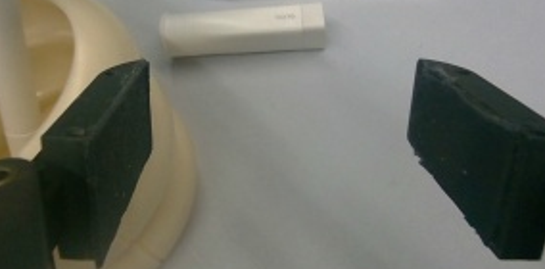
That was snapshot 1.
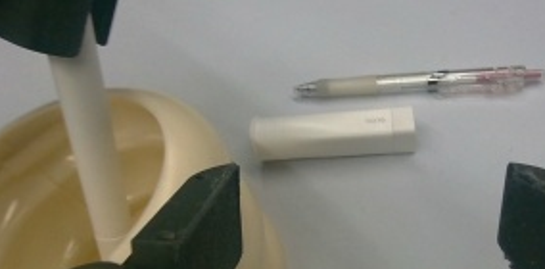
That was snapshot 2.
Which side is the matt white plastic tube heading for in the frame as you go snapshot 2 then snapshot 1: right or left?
Left.
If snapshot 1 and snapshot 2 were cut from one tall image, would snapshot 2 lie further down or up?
Up.
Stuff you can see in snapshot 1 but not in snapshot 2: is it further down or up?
Down.
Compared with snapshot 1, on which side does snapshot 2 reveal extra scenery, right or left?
Left.
